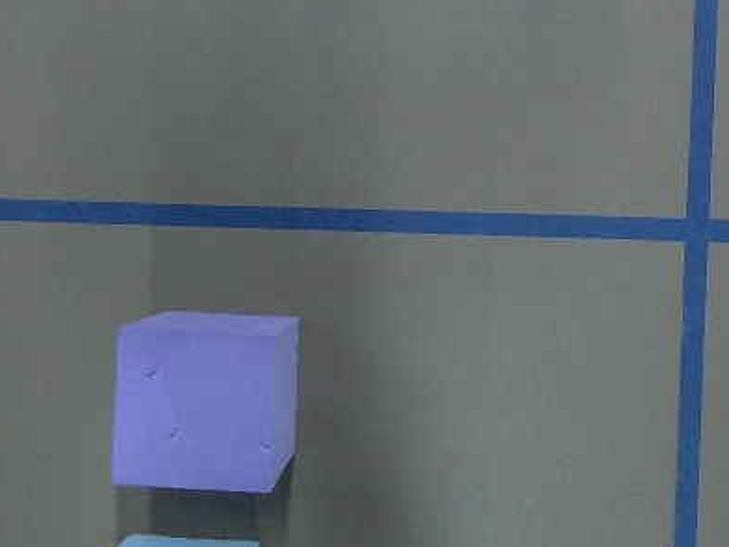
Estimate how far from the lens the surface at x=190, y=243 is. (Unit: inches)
About 15.3 in.
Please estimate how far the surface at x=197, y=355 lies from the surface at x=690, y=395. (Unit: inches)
About 8.4 in.
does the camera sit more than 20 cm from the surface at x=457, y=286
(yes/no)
Yes.
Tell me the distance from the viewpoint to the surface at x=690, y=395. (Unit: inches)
About 14.8 in.
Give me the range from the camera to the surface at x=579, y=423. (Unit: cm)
About 38.1 cm.
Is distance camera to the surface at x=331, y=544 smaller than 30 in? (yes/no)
Yes.
